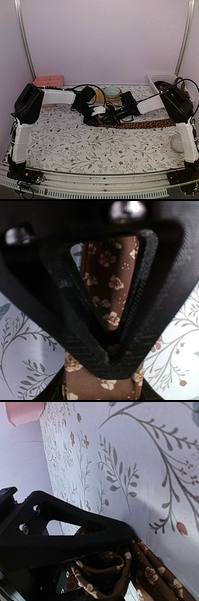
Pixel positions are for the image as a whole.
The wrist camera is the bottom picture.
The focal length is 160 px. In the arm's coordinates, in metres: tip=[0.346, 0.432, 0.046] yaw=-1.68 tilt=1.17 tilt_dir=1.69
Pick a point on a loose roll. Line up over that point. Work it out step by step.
Loose roll: pixel (101, 578)
Spot straight below the gripper: (138, 581)
Offset right in the picture ≈ -0.009 m
Offset up in the picture ≈ 0.008 m
Picture right, in the arm's axes = (cos(yaw), sin(yaw)) = (cos(-1.68), sin(-1.68)) = (-0.109, -0.994)
Picture up, in the arm's axes = (-sin(yaw), cos(yaw)) = (0.994, -0.109)
Move = offset right × picture right + offset up × picture up = -0.009 × (-0.109, -0.994) + 0.008 × (0.994, -0.109) = (0.009, 0.008) m
Target = tip + move = (0.346, 0.432) + (0.009, 0.008) = (0.355, 0.440) m
Length of the move = √(0.009² + 0.008²) = 0.012 m
Lined up already (within 0.02 m)? 0.012 < 0.02, so yes
